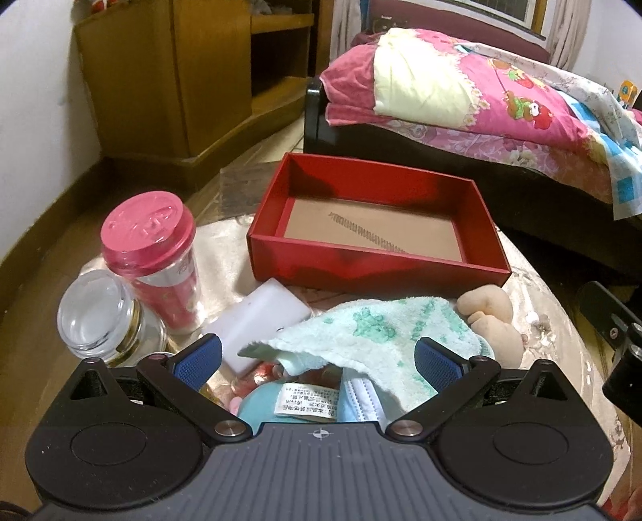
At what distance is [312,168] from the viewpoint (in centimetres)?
42.3

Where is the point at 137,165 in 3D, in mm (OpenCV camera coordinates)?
(-599, -347, 811)

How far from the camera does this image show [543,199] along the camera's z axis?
50.7 cm

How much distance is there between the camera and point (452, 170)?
0.53 meters

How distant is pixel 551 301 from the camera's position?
13.42 inches

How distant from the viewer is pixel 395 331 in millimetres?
212

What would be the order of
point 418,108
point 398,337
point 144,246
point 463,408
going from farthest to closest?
point 418,108
point 398,337
point 144,246
point 463,408

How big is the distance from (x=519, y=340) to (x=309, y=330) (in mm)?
214

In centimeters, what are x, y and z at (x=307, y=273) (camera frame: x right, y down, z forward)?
(-1.3, 0.3, 32.2)

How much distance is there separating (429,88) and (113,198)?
3.281 feet

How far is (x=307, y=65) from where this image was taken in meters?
1.32

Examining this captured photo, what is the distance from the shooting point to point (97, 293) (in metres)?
0.16

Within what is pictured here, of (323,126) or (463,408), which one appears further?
(323,126)

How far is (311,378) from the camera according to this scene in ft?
0.67

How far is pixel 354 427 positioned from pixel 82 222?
1.09 m

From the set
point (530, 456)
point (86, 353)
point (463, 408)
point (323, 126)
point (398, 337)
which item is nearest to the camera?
point (530, 456)

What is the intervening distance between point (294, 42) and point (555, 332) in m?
1.59

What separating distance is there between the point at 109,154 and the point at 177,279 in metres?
0.96

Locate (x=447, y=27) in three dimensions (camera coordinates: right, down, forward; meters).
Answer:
(1.089, -2.073, 1.742)

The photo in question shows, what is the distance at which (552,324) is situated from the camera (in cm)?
31.6

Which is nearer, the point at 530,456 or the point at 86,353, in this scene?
the point at 530,456

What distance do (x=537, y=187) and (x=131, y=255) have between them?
0.69 metres
